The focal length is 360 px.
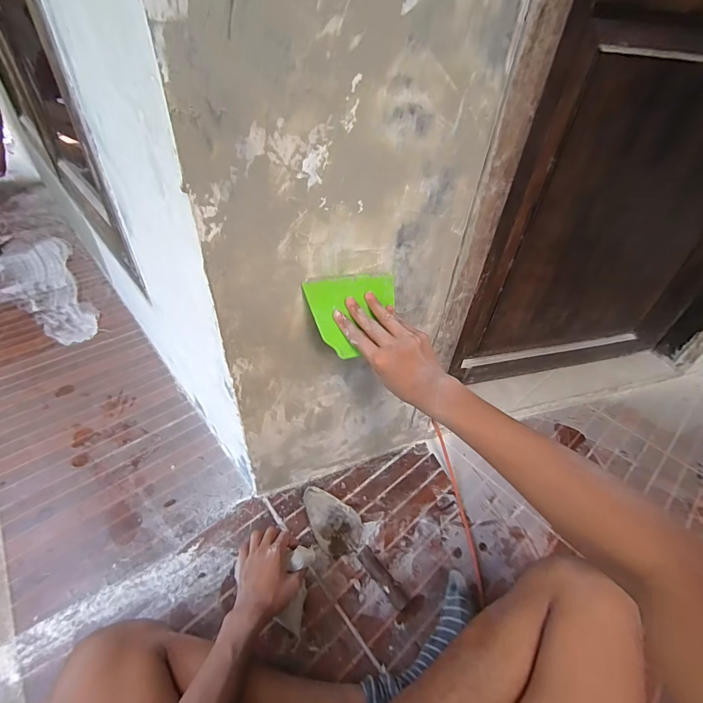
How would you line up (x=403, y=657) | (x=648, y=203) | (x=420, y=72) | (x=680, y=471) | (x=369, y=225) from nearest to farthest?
(x=420, y=72) < (x=369, y=225) < (x=403, y=657) < (x=648, y=203) < (x=680, y=471)

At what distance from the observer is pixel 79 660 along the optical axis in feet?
1.415

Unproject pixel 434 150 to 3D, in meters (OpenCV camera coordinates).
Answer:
(0.094, -0.226, 0.402)

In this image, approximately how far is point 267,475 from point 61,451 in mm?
504

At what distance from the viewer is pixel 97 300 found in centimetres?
126.4

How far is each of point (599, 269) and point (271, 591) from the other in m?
0.900

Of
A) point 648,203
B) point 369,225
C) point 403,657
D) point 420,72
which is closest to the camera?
point 420,72

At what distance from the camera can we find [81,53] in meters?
0.478

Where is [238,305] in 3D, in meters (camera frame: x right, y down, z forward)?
(-0.137, -0.056, 0.434)

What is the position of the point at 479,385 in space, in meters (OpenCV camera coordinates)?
(0.355, 0.095, 0.991)

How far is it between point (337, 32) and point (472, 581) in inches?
30.99

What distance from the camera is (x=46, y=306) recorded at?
1234mm

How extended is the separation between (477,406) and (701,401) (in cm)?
113.5

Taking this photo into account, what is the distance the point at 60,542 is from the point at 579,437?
3.799 feet

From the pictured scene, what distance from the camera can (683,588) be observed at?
8.94 inches

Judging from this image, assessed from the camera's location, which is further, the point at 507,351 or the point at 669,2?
the point at 507,351

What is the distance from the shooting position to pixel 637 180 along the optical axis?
0.662m

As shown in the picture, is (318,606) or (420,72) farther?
(318,606)

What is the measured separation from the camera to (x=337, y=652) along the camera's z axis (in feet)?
1.821

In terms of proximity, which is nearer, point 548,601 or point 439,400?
point 439,400

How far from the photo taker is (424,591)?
621 millimetres

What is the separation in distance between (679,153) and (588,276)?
0.831ft

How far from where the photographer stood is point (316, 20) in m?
0.294
